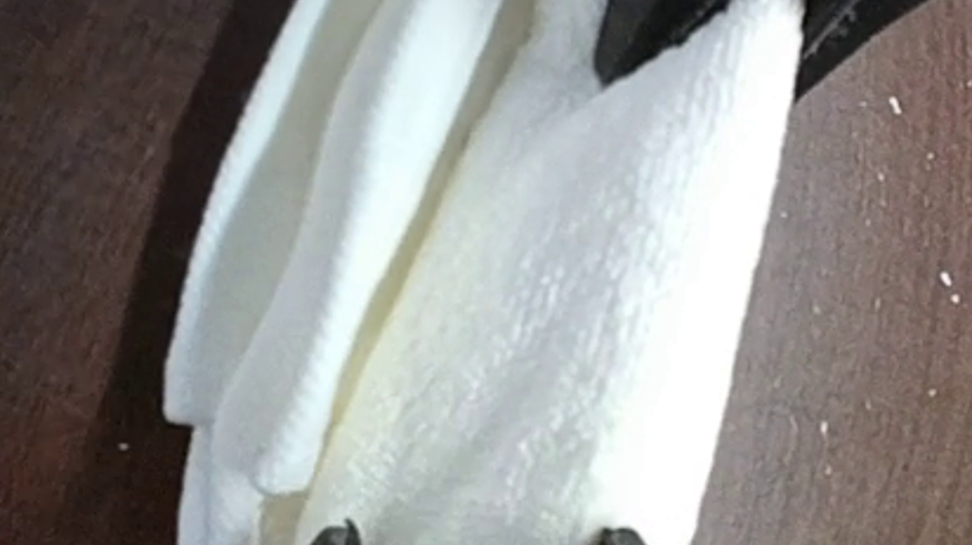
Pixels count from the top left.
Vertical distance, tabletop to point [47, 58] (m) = 0.000
